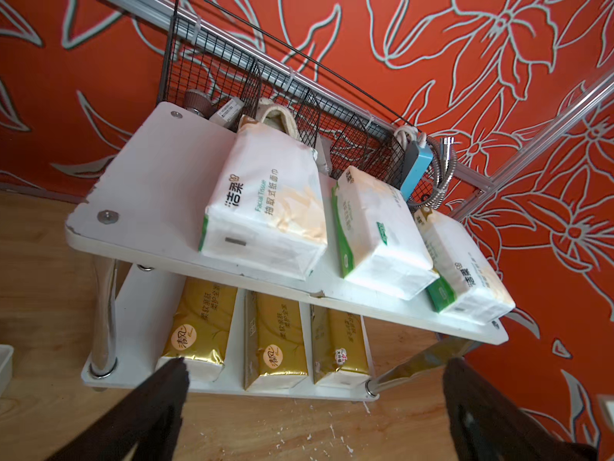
remaining TCP advance to the white tray at (x=147, y=300)? Roughly is fine. about 26 centimetres
remaining TCP advance to the white tissue box at (x=470, y=295)? Roughly is fine. about 15 centimetres
remaining TCP advance to the white pack at (x=385, y=260)? Roughly is fine. about 13 centimetres
gripper axis vs the white pack at (x=385, y=260): inside 5 centimetres? Answer yes or no. no
Find the left/right offset of the white tray at (x=147, y=300) relative to the tips of the gripper. Roughly is fine. left 27 centimetres
How far does the white tissue box at (x=470, y=295) sit to either side of the jaws? Roughly is fine. right 17 centimetres
